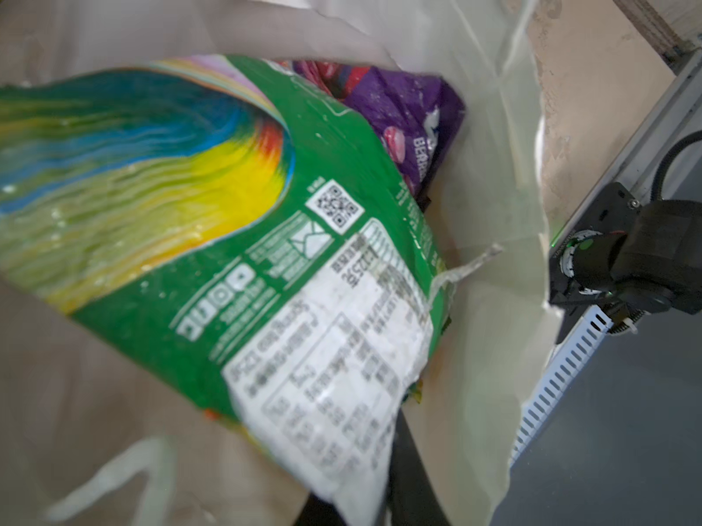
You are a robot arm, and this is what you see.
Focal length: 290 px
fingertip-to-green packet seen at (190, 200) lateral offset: Left by 0.038 metres.
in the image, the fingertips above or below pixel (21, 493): Above.
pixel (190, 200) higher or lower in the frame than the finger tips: Higher.
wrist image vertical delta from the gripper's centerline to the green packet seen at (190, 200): Up by 0.069 metres.
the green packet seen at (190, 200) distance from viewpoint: 0.063 metres.
